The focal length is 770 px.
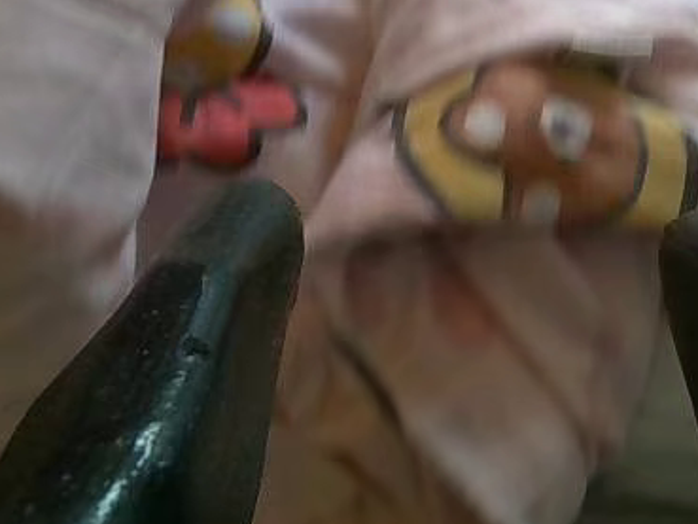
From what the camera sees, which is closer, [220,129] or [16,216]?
[16,216]

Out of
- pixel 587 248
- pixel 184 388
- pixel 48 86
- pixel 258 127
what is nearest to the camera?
pixel 184 388

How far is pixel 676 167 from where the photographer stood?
7.05 inches

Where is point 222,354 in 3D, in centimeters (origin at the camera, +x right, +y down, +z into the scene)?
(-1.1, 0.8, 6.8)

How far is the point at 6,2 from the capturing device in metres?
0.154

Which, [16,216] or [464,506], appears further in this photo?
[464,506]

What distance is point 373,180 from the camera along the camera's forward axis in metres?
0.174

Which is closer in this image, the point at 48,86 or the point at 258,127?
the point at 48,86

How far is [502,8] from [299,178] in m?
0.086

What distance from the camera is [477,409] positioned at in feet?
0.635

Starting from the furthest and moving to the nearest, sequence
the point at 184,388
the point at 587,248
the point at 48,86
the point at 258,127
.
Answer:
the point at 258,127 > the point at 587,248 > the point at 48,86 > the point at 184,388

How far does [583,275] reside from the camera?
192 millimetres

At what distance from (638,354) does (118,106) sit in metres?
0.155

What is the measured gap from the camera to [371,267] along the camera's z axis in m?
0.188

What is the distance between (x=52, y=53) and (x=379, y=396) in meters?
0.110

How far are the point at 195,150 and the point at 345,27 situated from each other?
0.067 meters

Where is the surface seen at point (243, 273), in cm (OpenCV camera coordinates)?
(-1.1, 0.1, 7.8)

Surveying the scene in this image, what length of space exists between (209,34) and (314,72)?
0.037m

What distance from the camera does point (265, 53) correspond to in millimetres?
257

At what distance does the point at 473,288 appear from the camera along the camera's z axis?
0.192 metres

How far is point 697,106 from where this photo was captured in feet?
0.611

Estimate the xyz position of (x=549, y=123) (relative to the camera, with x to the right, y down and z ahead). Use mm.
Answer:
(47, -33, 174)

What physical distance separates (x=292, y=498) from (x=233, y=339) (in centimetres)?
20.6
